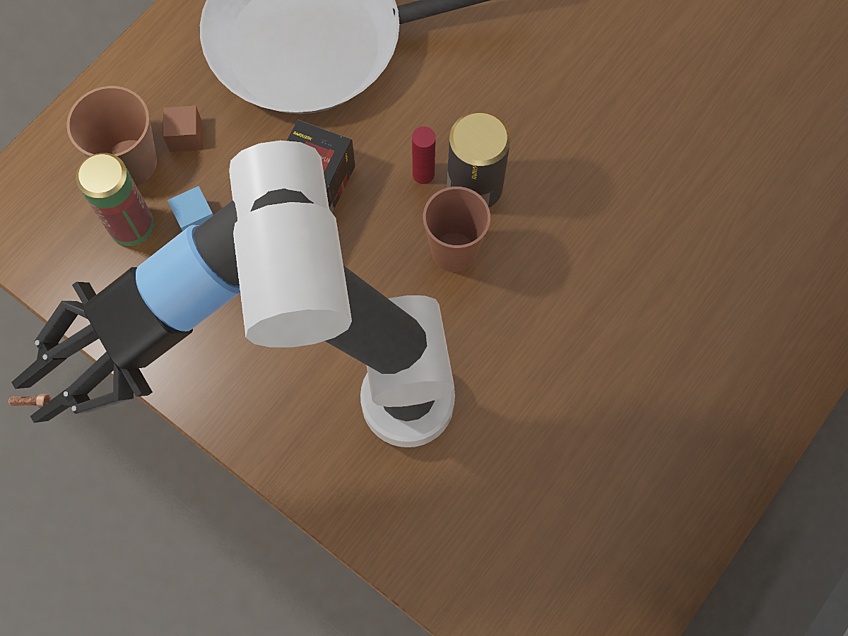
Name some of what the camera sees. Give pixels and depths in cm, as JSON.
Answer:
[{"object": "bolt", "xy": [30, 401], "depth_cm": 96.6}, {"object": "cylinder", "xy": [423, 155], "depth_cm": 121.4}]

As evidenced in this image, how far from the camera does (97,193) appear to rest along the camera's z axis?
112.8cm

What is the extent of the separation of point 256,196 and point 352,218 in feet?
1.338

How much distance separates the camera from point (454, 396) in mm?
1161

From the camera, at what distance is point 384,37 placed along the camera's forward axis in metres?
1.327

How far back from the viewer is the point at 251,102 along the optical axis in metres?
1.266

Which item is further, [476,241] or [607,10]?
[607,10]

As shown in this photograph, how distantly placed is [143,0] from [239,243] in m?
1.494

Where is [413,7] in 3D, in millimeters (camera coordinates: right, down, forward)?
(-13, -375, 1307)

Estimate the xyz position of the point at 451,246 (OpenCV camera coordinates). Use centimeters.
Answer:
(2.9, -7.5, 115.1)

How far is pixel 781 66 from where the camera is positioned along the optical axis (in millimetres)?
1338

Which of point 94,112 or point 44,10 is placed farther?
point 44,10

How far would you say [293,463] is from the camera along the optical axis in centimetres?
116.9

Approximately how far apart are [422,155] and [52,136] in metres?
0.454

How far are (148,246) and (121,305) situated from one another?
1.163 feet

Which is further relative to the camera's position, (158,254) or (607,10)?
(607,10)

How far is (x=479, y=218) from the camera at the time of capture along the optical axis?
1.197 meters

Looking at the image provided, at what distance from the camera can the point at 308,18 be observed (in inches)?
53.28
